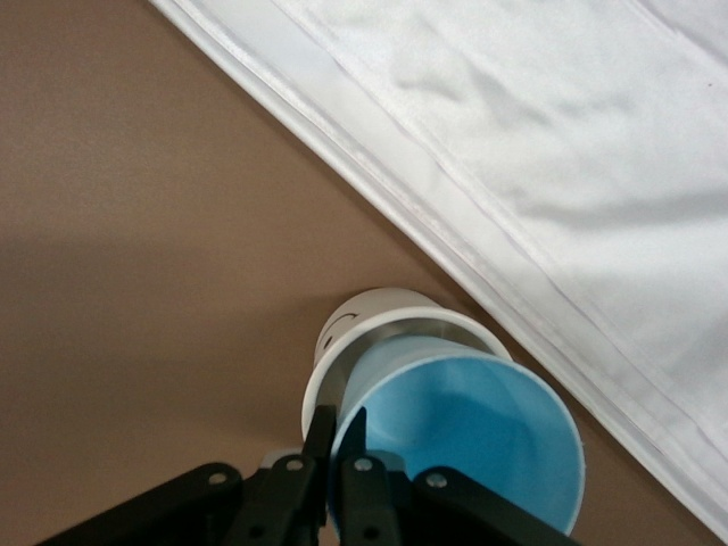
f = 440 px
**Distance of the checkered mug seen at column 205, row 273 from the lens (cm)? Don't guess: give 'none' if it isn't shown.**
none

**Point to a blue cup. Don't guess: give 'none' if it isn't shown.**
column 478, row 428

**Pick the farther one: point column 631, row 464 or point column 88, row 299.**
point column 631, row 464

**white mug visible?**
yep

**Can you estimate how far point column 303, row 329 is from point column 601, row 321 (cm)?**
17.6

